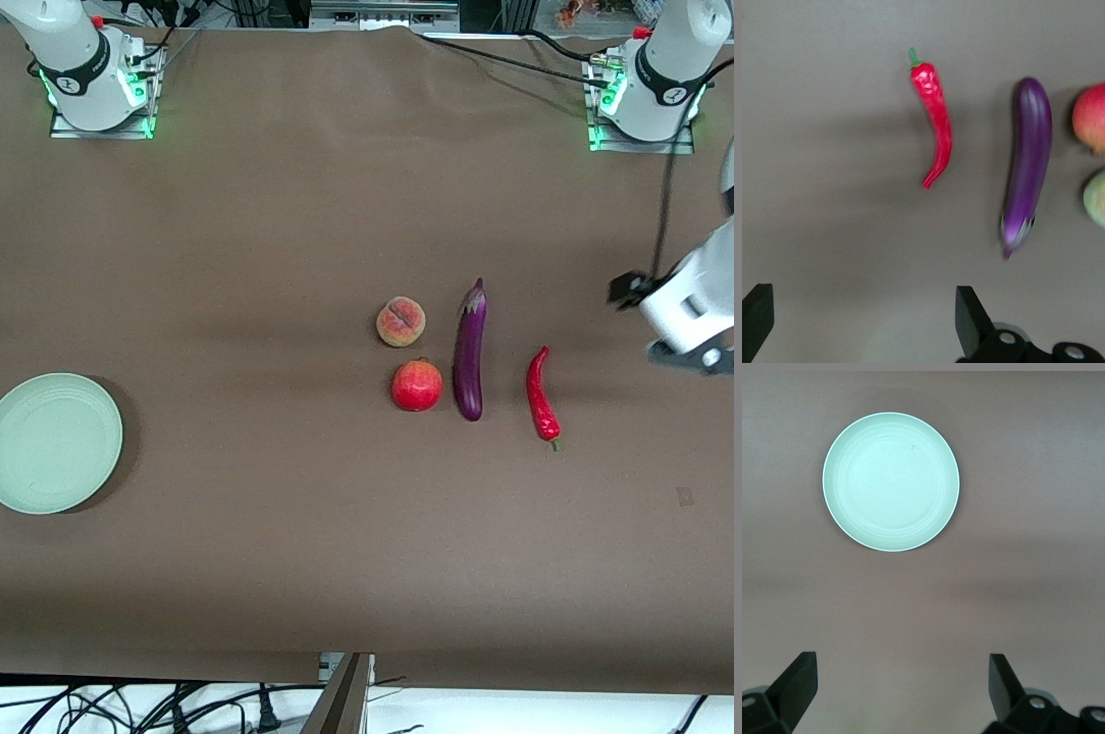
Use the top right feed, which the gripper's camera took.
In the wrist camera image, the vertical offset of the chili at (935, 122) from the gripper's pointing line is eleven centimetres up.
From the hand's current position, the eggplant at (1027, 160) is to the right.
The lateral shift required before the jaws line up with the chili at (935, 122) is seven centimetres to the right.
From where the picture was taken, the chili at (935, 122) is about thirty-eight centimetres away.
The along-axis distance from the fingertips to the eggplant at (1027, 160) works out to twenty-two centimetres.
